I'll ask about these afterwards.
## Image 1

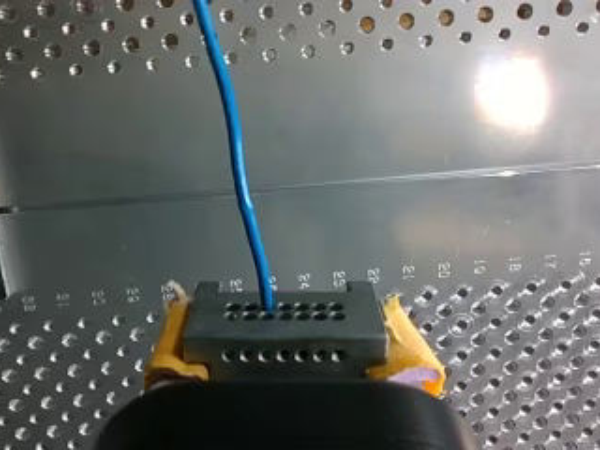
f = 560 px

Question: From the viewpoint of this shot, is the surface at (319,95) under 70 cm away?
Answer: yep

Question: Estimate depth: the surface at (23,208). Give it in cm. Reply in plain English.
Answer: Approximately 30.6 cm.

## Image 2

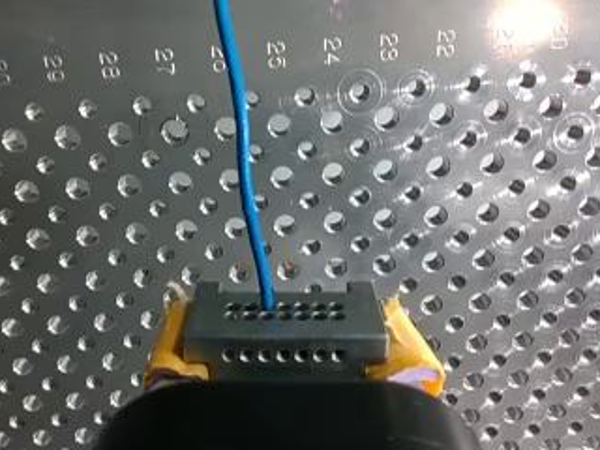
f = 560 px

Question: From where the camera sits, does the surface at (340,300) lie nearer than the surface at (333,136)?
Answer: yep

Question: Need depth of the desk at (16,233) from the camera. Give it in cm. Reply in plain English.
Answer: I'd estimate 22.3 cm.

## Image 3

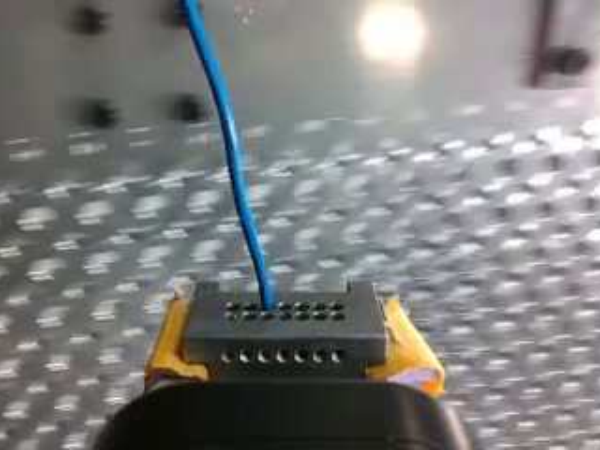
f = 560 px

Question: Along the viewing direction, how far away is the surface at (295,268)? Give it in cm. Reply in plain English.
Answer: Depth: 22.9 cm.

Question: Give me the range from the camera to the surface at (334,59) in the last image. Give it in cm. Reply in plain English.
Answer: Around 20.3 cm.

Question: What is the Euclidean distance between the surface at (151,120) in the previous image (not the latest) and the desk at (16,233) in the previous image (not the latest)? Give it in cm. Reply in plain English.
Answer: They're about 7.4 cm apart.

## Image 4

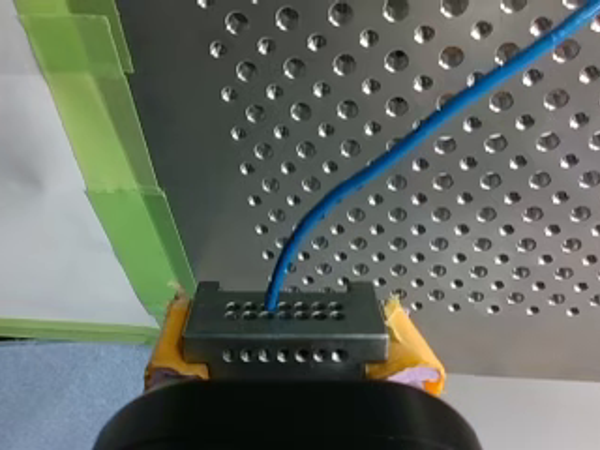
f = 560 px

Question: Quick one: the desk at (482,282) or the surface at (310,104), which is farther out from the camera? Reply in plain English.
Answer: The desk at (482,282).

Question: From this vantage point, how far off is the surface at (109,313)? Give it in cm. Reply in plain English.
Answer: Its depth is about 38.7 cm.

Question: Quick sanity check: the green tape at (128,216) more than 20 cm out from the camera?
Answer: yep

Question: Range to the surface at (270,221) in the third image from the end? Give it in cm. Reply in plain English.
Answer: Around 22.7 cm.

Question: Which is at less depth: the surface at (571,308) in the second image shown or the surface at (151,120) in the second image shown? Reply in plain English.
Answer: The surface at (151,120) in the second image shown is in front.

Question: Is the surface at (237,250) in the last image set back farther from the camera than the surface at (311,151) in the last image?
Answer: yep

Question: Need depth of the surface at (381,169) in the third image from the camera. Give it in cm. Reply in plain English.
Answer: The depth is 22.1 cm.

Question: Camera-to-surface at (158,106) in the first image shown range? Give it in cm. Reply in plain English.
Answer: Its depth is about 29.7 cm.

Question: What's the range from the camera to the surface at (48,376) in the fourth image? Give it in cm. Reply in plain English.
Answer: 45.2 cm, roughly.

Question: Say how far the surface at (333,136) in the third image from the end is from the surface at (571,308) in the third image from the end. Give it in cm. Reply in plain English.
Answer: Approximately 12.8 cm.

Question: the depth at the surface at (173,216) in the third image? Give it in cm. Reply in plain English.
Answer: 21.1 cm or so.

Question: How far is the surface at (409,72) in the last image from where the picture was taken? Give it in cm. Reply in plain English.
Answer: Roughly 22.9 cm from the viewpoint.

